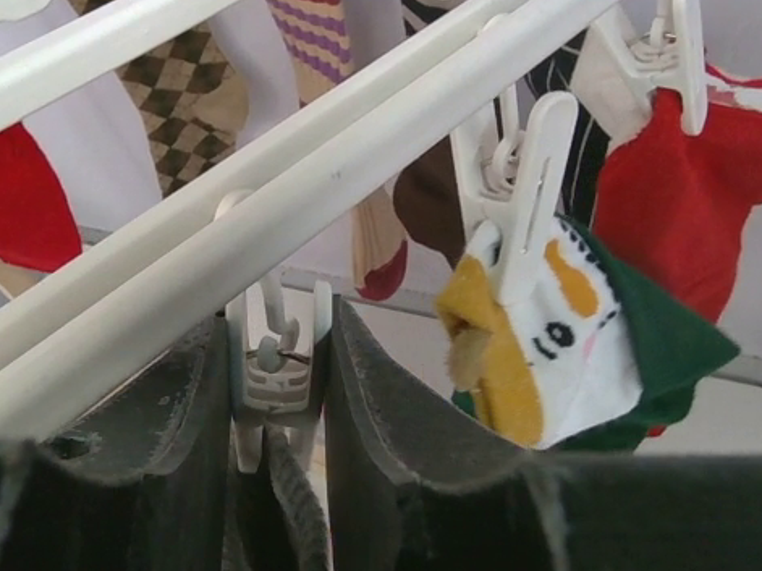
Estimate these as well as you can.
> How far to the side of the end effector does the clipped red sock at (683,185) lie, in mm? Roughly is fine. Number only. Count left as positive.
-154
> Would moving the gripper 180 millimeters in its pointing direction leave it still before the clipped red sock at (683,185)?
nope
